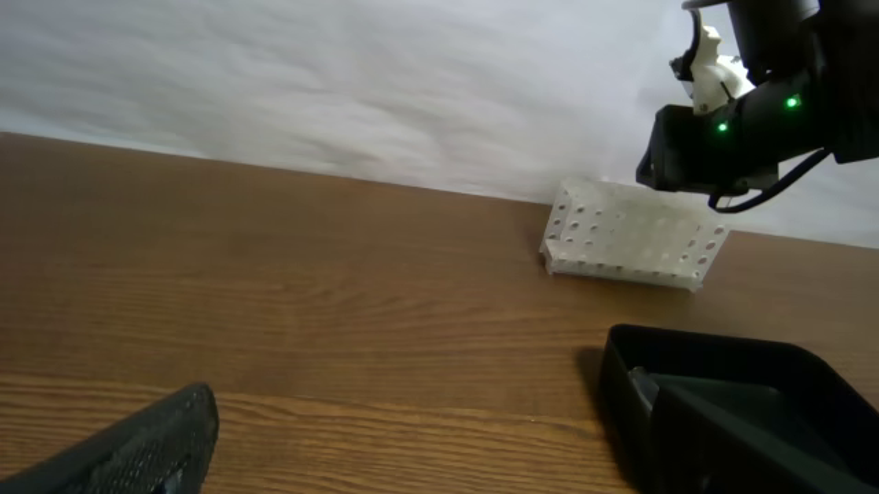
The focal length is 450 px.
### how far to the perforated white block at (629, 233) from the fingertips
I estimate 42.9 centimeters.

